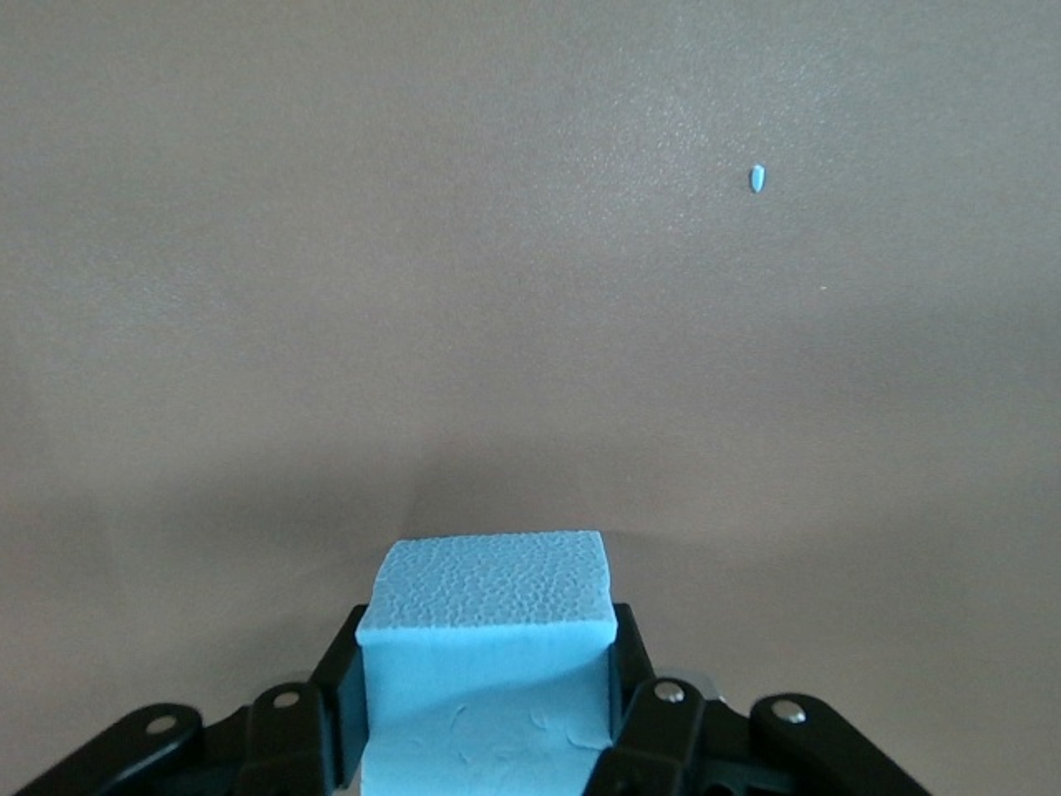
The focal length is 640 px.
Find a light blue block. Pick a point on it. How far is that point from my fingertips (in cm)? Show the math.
Where the fingertips would meet: pixel (492, 634), depth ≈ 16.4 cm
Light blue block: pixel (488, 630), depth ≈ 13.3 cm
Ahead = object depth − fingertip depth = 13.3 − 16.4 = -3.1 cm
Right of the fingertips ≈ 0.1 cm
Down from the fingertips ≈ -1.2 cm
Distance = √(ahead² + right² + down²) = √((-3.1)² + 0.1² + (-1.2)²) = 3.3 cm
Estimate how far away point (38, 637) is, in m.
0.19
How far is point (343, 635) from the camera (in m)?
0.14
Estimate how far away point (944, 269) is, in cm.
17.6
